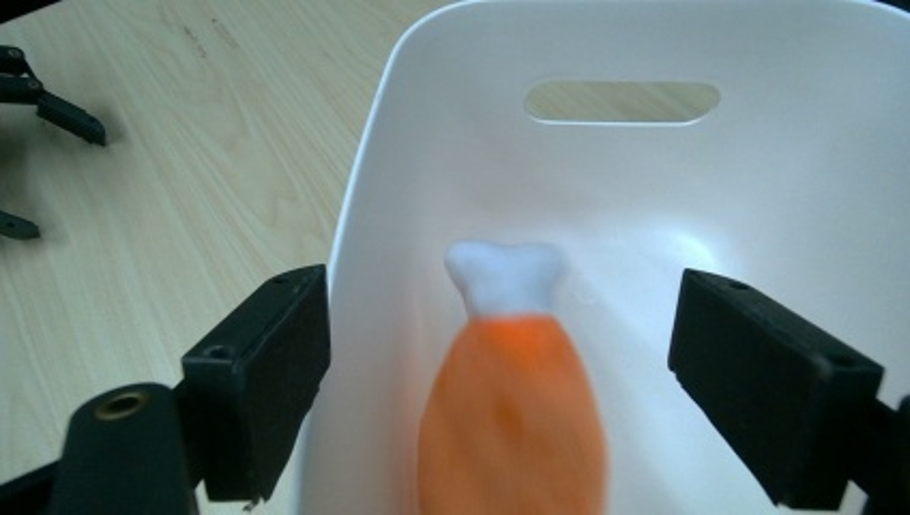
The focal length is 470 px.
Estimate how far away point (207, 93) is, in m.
0.369
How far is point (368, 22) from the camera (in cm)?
39.9
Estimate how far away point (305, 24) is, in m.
0.402
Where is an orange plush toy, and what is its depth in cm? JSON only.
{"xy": [514, 445], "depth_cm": 21.9}
